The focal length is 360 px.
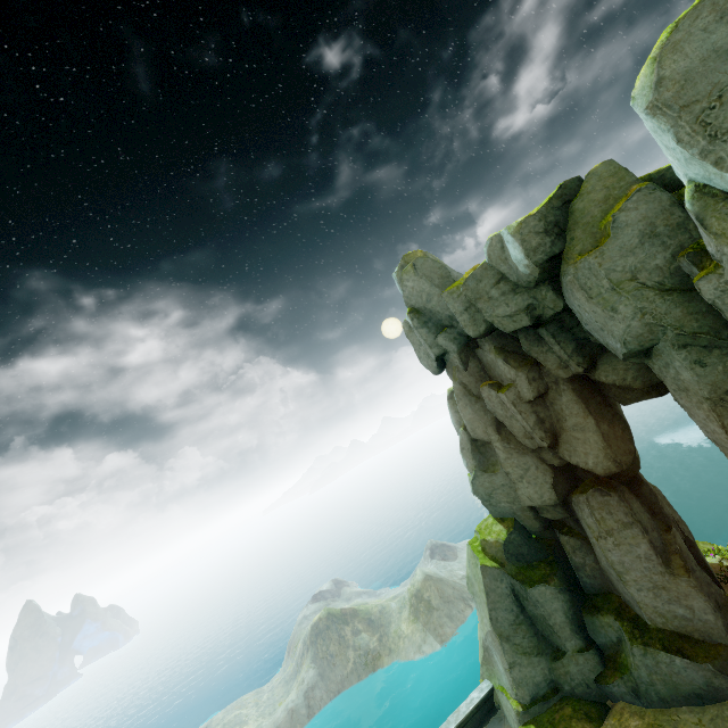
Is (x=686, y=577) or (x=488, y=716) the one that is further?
(x=488, y=716)

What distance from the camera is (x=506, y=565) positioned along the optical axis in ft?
54.2

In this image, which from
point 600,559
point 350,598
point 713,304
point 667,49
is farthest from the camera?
point 350,598

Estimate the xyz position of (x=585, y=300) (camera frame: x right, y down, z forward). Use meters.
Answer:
(5.96, -1.70, 9.81)

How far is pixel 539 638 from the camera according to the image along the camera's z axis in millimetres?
15477

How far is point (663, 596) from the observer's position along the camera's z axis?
516 inches

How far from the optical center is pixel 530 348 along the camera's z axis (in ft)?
45.2

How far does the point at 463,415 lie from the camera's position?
57.1 ft

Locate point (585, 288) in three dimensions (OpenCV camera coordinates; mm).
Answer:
(5907, -2020, 9719)

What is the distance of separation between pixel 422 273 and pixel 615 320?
9.62 metres

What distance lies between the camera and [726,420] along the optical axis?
8.62 m

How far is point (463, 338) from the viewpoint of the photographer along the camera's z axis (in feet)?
55.1

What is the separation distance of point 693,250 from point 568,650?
51.6ft

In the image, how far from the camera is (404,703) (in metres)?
37.9

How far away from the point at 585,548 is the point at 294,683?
50650mm

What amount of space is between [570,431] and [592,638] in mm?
8658

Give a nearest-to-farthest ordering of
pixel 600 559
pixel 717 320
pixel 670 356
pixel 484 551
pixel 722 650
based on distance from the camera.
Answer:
1. pixel 717 320
2. pixel 670 356
3. pixel 722 650
4. pixel 600 559
5. pixel 484 551

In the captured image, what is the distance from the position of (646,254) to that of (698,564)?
13757 millimetres

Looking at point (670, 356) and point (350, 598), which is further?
point (350, 598)

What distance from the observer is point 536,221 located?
10445 mm

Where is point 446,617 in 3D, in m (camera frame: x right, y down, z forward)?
(9.93, 30.46, 43.81)

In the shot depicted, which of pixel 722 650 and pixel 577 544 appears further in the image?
pixel 577 544

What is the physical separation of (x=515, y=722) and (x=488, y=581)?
5.13 m
